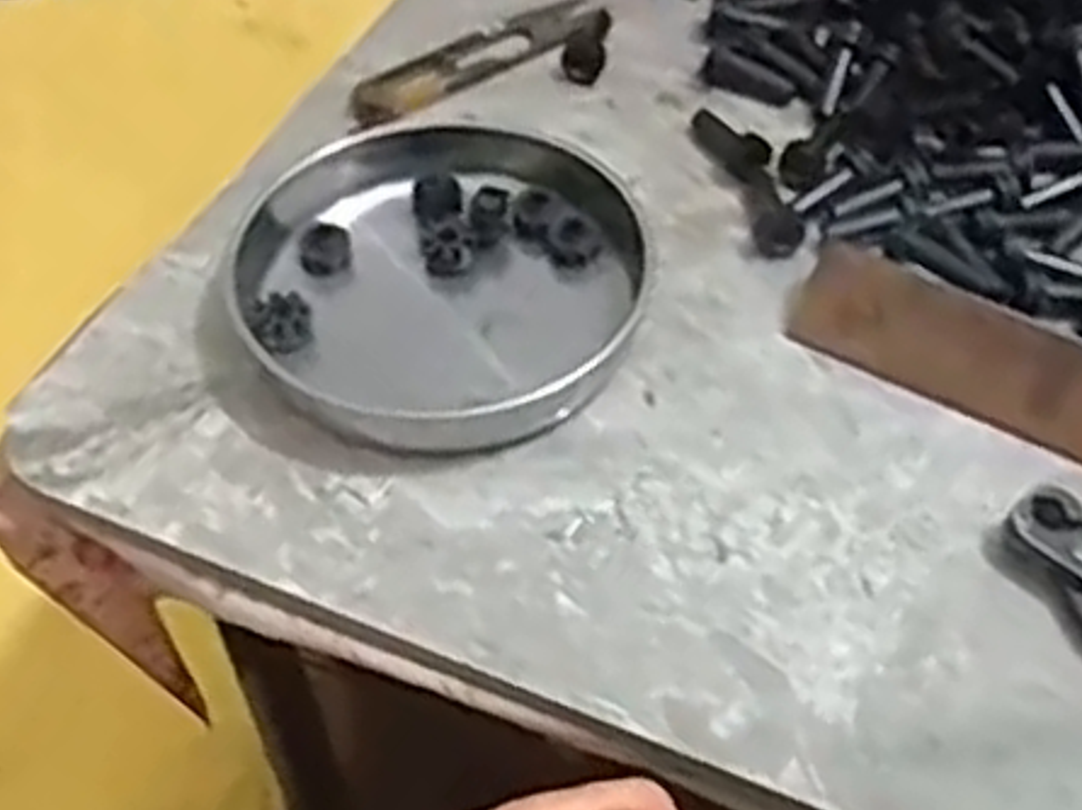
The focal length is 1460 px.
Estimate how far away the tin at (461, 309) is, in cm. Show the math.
Edge pixels: (221, 287), (648, 287)
Real span ≈ 14.9 cm
Span in the image = 648 − 221 = 427 px
Depth = focal length × real span ÷ span in the image = 1460 × 14.9 ÷ 427 = 50.9 cm
